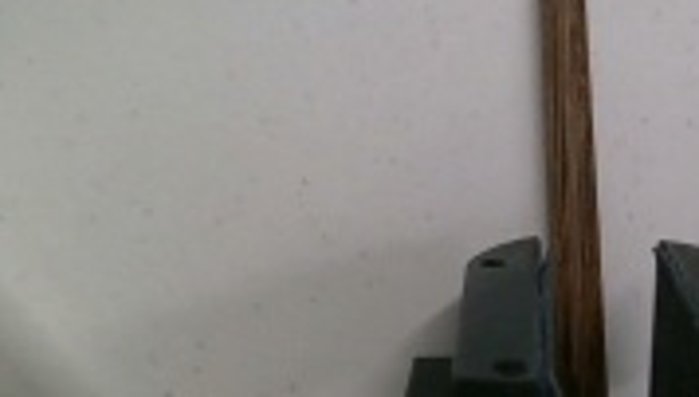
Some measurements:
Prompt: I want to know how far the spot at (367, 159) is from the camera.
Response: 11.0 cm

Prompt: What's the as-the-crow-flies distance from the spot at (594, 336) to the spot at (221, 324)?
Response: 4.5 cm

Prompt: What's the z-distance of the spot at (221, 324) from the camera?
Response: 10.2 cm

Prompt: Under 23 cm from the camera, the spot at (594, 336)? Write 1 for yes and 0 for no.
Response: 1

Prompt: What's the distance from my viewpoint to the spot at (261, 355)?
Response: 10.2 cm

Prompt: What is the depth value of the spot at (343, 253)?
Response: 10.7 cm

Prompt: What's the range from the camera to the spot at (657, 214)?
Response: 11.6 cm

